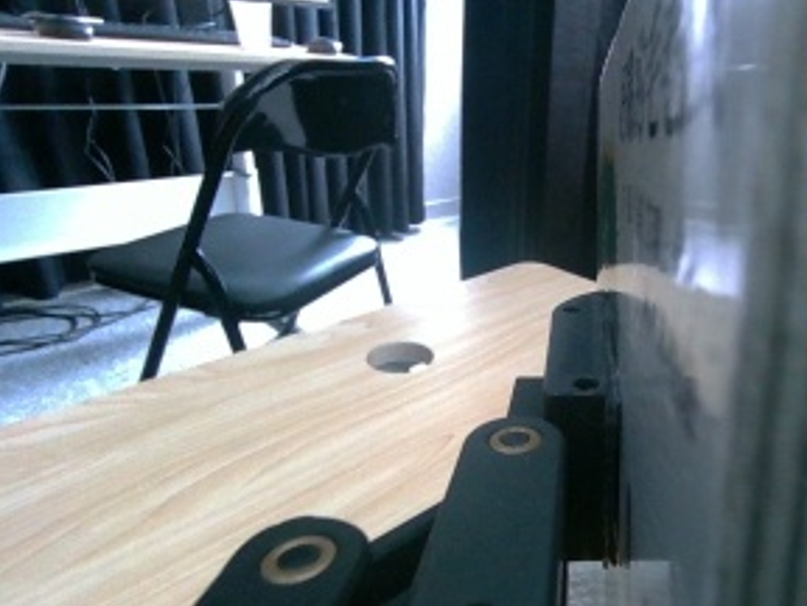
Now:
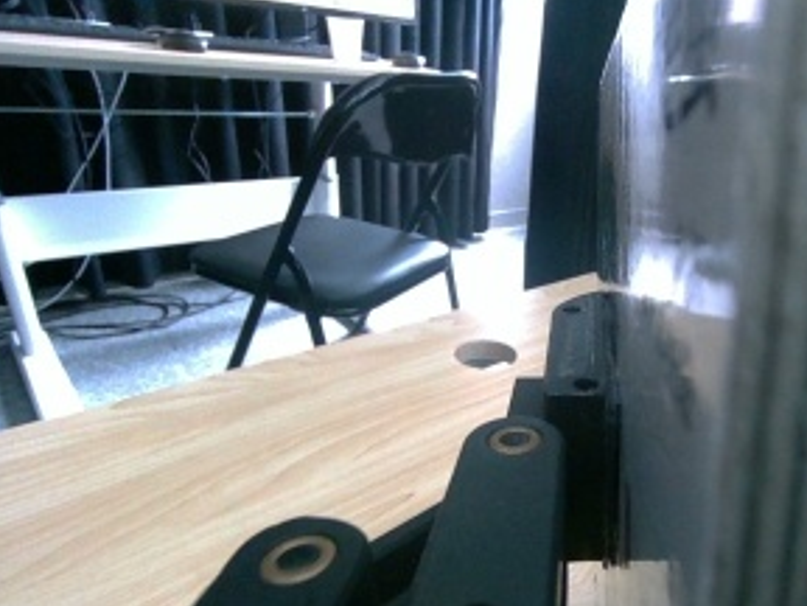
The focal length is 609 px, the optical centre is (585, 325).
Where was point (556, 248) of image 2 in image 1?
[492, 238]
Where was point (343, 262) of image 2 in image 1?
[262, 262]
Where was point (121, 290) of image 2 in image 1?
[21, 302]
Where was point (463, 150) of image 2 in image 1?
[384, 139]
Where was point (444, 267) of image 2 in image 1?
[373, 263]
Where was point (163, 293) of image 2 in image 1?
[70, 303]
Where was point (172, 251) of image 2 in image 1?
[75, 257]
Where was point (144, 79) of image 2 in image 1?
[28, 71]
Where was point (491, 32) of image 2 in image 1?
[415, 14]
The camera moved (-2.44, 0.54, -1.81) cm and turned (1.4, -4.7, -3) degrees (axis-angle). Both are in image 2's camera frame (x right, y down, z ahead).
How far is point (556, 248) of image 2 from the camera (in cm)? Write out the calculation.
Match in image 1: (492, 238)
Lens distortion: small
Corrected for the turn = (492, 238) rotated by (-1.4, 4.7, 3) degrees = (547, 250)
Parallax in x = 547 - 556 = -9 px, too small to triangulate
Depth by eye ≈ 148.0 cm
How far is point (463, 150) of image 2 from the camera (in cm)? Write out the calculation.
Match in image 1: (384, 139)
Lens distortion: small
Corrected for the turn = (384, 139) rotated by (-1.4, 4.7, 3) degrees = (448, 150)
Parallax in x = 448 - 463 = -15 px
Pixels from centre = 448 - 585 = -137 px
Depth = (focal length · move right - pixels from centre · move ahead) / parallax = (609 · (-2.44) - (-137) · (-1.81)) / (-15) = (-1485.96 - 247.97) / (-15) = -1733.93 / (-15) = 115.6 cm
